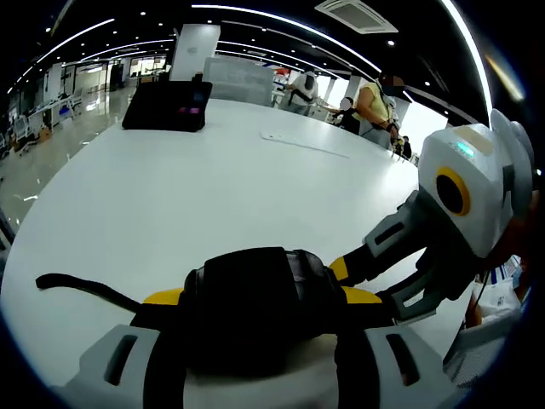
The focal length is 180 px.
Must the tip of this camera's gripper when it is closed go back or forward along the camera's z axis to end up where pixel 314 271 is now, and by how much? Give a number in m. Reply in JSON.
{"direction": "back", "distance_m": 0.041}

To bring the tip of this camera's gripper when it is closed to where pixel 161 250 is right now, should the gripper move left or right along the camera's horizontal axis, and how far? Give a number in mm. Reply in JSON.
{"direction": "left", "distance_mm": 108}

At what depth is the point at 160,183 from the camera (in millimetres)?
222

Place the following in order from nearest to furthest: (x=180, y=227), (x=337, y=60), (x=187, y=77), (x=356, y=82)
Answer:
(x=180, y=227) → (x=187, y=77) → (x=337, y=60) → (x=356, y=82)

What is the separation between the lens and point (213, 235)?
7.28 inches

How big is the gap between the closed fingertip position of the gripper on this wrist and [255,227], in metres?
0.102

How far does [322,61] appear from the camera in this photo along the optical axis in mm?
4573

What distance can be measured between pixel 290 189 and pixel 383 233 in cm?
19.2

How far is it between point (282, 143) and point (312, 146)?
117 millimetres

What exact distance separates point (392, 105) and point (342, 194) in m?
1.434

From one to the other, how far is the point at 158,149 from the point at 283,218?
0.895 ft

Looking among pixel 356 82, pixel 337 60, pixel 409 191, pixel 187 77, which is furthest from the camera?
pixel 356 82

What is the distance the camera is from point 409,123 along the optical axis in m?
3.928

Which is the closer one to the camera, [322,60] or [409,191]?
[409,191]

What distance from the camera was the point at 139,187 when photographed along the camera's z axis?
0.204m

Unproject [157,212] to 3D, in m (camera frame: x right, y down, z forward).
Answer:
(-0.130, 0.006, 0.183)

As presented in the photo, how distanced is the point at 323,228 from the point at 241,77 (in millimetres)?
1096

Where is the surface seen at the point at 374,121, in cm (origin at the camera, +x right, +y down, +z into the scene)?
(86.7, -70.7, 116.6)

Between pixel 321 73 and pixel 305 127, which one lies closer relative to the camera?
pixel 305 127

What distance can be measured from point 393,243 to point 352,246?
132 millimetres

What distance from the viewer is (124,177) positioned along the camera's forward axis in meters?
0.208

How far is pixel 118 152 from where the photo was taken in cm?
25.1

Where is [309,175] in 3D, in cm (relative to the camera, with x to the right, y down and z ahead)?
(8.4, -6.5, 35.7)

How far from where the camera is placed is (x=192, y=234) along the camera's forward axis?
177 millimetres

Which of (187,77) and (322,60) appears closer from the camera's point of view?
(187,77)

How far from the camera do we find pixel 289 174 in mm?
337

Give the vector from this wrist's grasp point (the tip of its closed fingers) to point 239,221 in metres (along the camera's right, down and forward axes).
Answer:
(-0.037, -0.042, 0.095)
